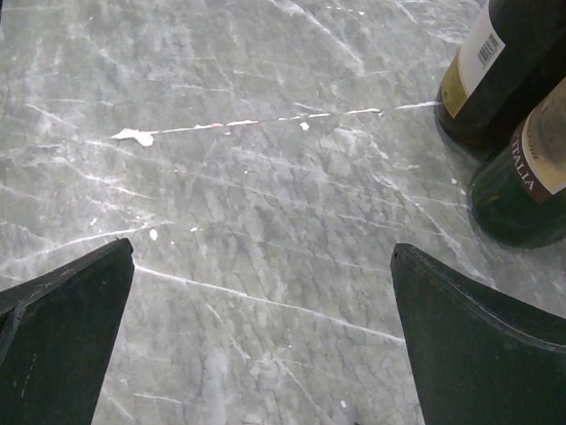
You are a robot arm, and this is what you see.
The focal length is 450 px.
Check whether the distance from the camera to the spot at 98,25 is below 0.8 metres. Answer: Yes
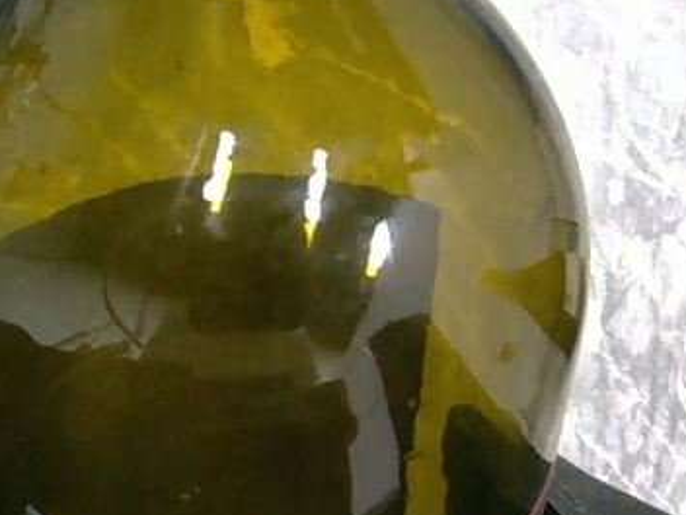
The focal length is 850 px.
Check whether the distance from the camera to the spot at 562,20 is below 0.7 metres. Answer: Yes
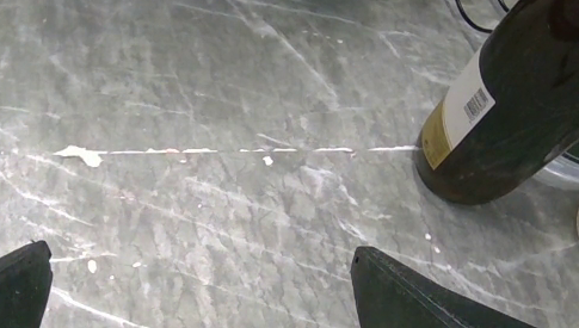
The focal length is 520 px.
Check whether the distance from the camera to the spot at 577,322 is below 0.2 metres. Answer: No
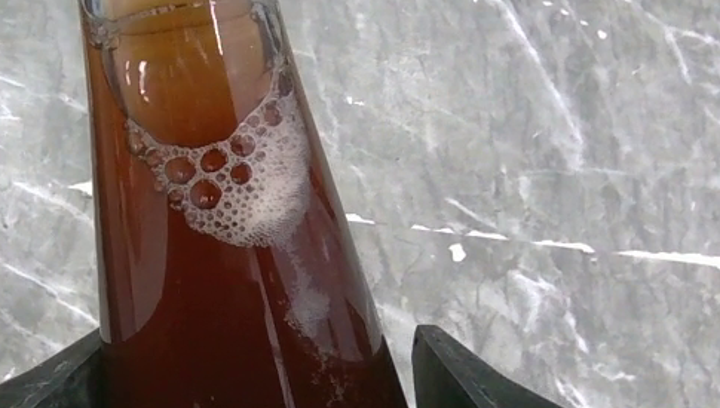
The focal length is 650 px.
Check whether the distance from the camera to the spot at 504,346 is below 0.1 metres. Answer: No
